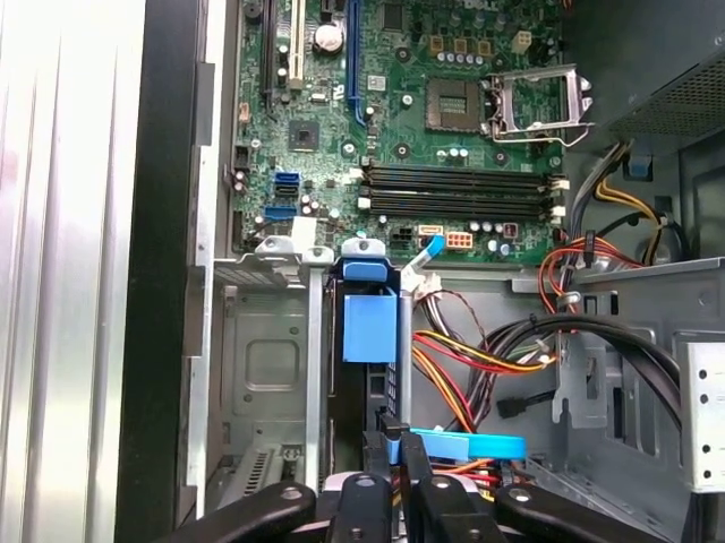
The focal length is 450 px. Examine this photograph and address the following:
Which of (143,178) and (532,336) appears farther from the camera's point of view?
(532,336)

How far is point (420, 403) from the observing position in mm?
328

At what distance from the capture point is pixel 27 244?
312 millimetres

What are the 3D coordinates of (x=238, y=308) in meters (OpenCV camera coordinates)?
(-0.088, 0.022, 0.319)

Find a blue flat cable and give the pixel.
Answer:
(467,444)

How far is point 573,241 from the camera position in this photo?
309 millimetres

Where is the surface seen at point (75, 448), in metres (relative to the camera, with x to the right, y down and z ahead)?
(-0.198, 0.118, 0.305)

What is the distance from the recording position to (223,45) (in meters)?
0.170

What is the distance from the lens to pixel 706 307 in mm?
212

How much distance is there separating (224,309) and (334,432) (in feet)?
0.563

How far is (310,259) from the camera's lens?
0.171 metres

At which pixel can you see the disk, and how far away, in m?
(369, 329), 0.174 m

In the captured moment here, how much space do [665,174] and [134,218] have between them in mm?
389

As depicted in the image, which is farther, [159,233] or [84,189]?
[84,189]

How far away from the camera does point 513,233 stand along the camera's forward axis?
12.76 inches

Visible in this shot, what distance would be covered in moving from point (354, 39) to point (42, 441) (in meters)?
0.357

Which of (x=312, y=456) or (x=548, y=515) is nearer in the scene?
(x=548, y=515)

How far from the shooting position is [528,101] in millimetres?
340

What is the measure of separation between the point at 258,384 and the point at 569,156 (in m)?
0.294
